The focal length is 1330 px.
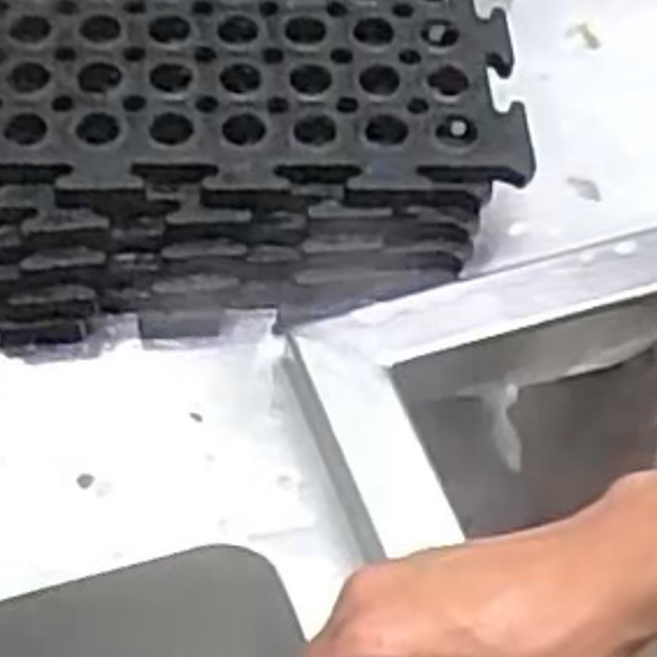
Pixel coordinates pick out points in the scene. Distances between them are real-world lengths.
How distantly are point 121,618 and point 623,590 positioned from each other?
0.258 metres

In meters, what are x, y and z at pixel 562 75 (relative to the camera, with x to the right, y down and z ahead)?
(0.132, -0.142, 0.771)

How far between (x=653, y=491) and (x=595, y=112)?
391mm

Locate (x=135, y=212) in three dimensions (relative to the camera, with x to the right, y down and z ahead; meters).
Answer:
(-0.090, -0.053, 0.623)

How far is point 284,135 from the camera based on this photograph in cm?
63.8

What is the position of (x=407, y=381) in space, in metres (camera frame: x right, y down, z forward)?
(0.036, 0.025, 0.613)

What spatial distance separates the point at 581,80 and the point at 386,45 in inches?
5.80

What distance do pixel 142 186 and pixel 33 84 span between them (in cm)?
8.0

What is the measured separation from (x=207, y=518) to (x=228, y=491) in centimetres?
1.7

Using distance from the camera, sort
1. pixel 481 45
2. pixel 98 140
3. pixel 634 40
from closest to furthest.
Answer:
pixel 98 140
pixel 481 45
pixel 634 40

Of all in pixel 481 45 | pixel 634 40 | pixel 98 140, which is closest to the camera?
pixel 98 140

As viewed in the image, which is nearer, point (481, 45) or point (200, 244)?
point (200, 244)

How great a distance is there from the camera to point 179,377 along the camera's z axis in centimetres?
63.6

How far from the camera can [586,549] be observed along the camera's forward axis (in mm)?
420

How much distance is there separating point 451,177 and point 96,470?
0.217 m

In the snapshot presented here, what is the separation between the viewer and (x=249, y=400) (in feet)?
2.059

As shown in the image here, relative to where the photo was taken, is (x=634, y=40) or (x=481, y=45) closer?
(x=481, y=45)

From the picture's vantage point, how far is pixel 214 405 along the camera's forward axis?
0.626 metres

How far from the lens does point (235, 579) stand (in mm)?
587

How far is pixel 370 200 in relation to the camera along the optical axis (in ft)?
2.084

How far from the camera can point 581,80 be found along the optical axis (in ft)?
2.540

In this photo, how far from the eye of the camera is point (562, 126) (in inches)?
29.90

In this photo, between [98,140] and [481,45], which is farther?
[481,45]
